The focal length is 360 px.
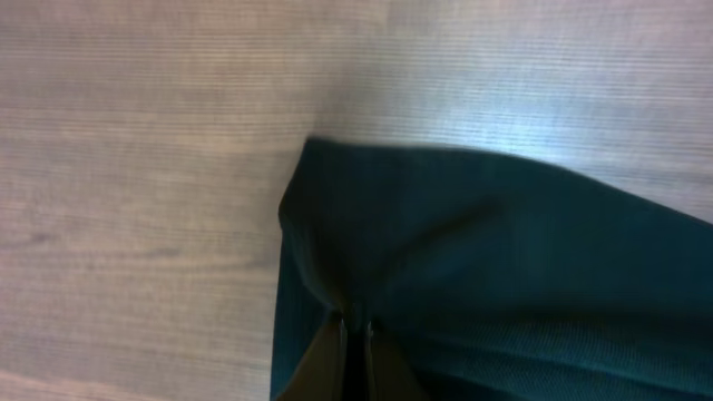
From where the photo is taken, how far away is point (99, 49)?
0.28m

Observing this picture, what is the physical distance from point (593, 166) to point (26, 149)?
0.43 metres

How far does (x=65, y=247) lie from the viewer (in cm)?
28.9

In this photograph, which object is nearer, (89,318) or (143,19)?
(143,19)

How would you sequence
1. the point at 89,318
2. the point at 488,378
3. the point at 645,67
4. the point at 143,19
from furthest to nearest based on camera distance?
the point at 89,318
the point at 143,19
the point at 645,67
the point at 488,378

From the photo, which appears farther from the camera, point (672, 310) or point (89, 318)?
point (89, 318)

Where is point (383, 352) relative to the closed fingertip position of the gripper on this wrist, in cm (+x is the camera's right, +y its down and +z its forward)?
(0.6, -0.4, -2.5)

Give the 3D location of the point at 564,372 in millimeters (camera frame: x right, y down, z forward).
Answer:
(122, 101, 211)

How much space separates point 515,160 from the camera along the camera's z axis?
0.25m

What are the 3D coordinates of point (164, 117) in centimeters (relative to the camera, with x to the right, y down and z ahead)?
(-14.7, -6.4, 27.3)

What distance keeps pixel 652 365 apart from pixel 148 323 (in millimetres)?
348

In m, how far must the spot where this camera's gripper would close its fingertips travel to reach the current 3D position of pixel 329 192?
0.17

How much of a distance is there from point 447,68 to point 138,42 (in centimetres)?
23.1

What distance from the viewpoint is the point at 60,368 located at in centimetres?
29.7

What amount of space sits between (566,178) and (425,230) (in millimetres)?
104

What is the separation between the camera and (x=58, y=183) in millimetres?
286

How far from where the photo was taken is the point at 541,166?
0.810 ft

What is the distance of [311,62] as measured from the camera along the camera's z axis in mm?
259

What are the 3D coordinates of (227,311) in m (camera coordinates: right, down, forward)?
(-0.100, 0.085, 0.278)

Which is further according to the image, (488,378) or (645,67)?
(645,67)

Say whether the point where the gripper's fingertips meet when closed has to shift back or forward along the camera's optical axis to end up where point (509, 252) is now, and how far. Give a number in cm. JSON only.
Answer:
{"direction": "forward", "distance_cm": 13.2}

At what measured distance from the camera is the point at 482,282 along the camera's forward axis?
0.734 ft

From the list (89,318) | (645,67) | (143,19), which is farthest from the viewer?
(89,318)

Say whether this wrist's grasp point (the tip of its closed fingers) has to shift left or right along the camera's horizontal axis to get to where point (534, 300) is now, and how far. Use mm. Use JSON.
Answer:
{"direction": "right", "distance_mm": 109}

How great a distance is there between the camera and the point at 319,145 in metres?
0.26

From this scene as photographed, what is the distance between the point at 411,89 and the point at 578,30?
116mm

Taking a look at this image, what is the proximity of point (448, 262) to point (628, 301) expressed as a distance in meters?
0.11
